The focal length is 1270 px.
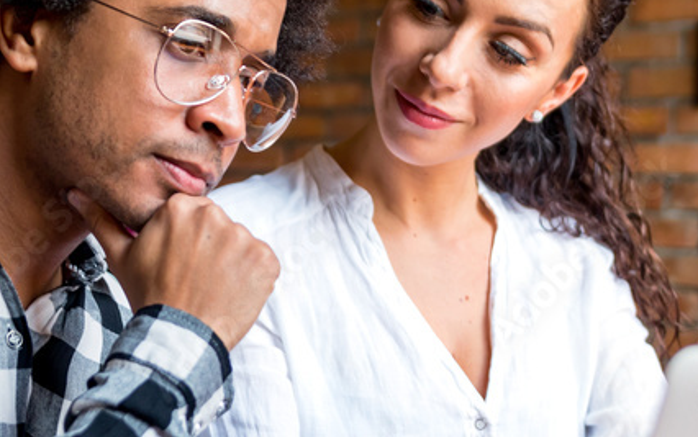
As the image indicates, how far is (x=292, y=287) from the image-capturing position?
1.54 metres

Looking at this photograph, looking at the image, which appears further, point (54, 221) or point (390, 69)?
point (390, 69)

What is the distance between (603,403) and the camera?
5.33 feet

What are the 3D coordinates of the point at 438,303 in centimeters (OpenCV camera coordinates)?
(12, 11, 163)

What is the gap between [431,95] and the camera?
158 cm

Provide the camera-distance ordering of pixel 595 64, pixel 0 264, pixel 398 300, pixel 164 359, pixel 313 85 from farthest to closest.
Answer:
pixel 313 85 → pixel 595 64 → pixel 398 300 → pixel 0 264 → pixel 164 359

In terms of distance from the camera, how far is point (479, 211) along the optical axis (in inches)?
69.3

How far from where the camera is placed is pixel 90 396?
887mm

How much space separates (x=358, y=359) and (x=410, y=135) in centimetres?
29

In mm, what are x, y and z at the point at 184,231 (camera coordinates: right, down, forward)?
(-138, 11, 1073)

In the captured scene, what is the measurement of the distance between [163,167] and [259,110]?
20 cm

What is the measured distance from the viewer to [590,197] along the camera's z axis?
6.08 feet

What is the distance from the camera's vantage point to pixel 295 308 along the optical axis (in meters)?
1.52

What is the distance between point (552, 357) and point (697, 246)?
1.70 meters

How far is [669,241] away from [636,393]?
66.8 inches

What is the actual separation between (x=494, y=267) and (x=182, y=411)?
0.82 m

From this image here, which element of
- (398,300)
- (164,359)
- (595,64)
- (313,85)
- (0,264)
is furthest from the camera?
(313,85)

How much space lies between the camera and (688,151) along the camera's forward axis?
3.19 metres

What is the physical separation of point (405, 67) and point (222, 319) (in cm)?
70

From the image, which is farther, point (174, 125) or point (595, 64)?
point (595, 64)

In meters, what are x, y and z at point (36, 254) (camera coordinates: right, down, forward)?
(-0.30, 0.04, 1.23)

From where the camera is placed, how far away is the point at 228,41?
1.22 metres

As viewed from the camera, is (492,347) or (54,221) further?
(492,347)
